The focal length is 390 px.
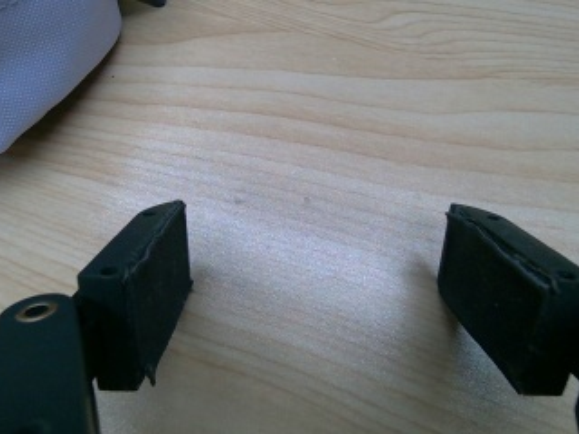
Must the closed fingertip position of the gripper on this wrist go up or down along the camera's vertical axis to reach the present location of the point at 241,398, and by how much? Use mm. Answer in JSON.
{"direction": "down", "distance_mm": 36}

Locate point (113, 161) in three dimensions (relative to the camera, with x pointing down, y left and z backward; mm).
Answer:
(-17, 55, -122)

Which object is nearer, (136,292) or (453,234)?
(136,292)

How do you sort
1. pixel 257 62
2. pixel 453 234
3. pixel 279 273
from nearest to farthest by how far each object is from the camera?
pixel 453 234
pixel 279 273
pixel 257 62

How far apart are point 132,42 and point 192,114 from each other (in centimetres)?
4.6

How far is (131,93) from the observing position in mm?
136

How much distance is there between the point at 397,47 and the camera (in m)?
0.149

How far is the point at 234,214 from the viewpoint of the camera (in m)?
0.114

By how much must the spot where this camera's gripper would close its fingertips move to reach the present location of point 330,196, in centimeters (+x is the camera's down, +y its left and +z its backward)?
(-1.3, -0.5, -0.5)

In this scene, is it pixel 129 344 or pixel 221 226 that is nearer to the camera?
pixel 129 344

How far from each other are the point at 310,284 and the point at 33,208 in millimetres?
84

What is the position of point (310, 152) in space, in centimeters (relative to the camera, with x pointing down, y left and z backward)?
(-2.0, -0.7, -12.5)

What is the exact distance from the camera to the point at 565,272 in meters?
0.061

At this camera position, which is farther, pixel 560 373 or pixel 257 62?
pixel 257 62

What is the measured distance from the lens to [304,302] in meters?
0.102

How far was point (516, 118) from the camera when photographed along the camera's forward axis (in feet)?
0.436

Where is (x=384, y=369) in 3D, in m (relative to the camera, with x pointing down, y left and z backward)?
(0.037, -0.023, -0.095)

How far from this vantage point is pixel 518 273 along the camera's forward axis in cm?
6.5

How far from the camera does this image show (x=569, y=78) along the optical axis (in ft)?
0.468

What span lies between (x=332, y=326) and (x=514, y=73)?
0.116m

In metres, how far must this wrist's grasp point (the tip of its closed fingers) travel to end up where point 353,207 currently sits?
0.016

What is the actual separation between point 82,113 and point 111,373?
0.330ft

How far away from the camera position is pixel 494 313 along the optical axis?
0.234 ft

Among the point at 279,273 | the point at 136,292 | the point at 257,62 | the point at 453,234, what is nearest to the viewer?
the point at 136,292

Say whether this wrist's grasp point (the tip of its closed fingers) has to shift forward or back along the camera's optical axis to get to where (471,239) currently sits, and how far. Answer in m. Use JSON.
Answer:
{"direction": "back", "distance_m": 0.034}

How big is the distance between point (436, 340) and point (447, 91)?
8.7 cm

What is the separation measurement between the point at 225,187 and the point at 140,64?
0.064 meters
